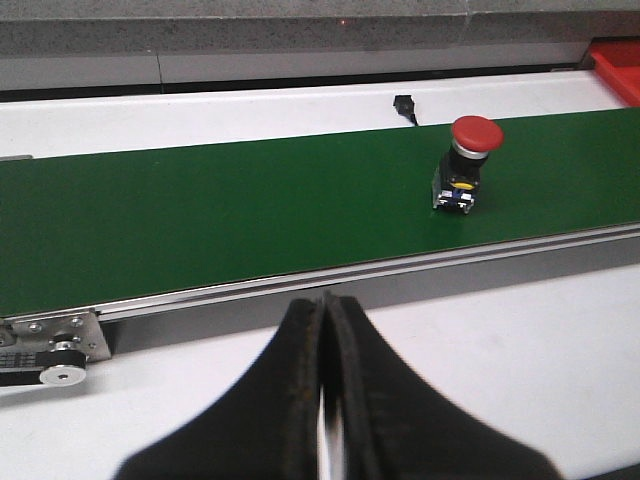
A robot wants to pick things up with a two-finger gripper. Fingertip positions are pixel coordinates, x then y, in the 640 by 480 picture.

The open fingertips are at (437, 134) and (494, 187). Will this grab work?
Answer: Yes

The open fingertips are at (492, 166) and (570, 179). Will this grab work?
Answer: No

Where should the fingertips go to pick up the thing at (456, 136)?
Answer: [[429, 158], [503, 166]]

